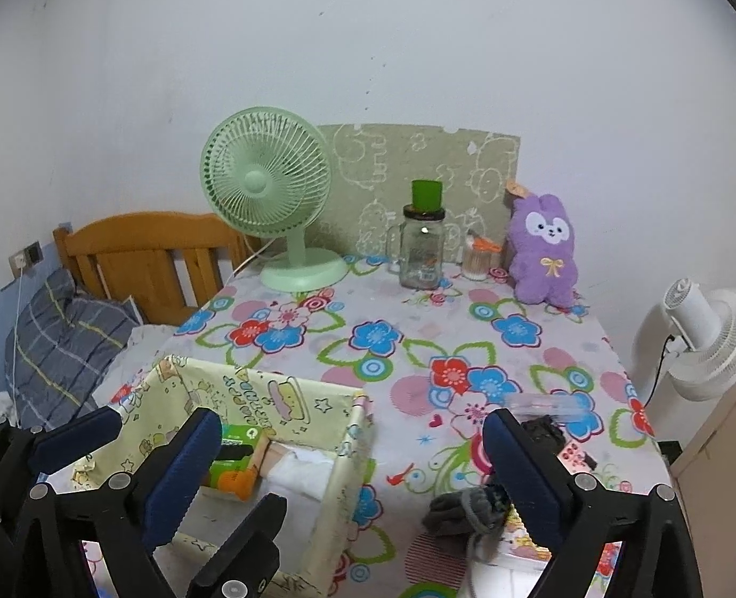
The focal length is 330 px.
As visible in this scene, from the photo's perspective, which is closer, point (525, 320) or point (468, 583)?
point (468, 583)

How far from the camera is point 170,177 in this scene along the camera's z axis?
70.7cm

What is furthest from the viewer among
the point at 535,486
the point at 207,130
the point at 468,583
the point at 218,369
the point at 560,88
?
the point at 207,130

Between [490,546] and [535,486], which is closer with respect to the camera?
[535,486]

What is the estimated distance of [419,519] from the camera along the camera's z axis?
23.2cm

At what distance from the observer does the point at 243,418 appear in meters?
0.279

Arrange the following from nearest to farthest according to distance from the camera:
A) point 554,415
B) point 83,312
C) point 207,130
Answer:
point 554,415 → point 207,130 → point 83,312

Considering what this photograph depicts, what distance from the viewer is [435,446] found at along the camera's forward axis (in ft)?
0.993

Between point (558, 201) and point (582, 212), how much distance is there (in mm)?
78

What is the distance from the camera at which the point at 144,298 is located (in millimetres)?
887

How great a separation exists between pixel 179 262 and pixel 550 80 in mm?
1018

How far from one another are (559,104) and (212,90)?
2.433 feet

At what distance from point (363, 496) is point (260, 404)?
4.92 inches

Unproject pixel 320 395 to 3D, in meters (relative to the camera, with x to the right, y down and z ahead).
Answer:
(-0.037, 0.075, 0.246)

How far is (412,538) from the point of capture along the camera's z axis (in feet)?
0.712

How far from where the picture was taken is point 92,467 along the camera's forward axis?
0.162m

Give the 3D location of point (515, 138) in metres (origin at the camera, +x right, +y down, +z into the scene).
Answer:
(0.292, -0.319, 0.546)

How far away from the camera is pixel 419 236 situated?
53.4 cm

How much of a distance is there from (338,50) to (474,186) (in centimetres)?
39.2

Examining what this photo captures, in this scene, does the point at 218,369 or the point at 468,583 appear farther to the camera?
the point at 218,369

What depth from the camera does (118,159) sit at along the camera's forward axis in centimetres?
69.4

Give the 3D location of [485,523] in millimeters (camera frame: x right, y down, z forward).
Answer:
(89, 161, 188)

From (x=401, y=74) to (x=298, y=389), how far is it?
0.592 m
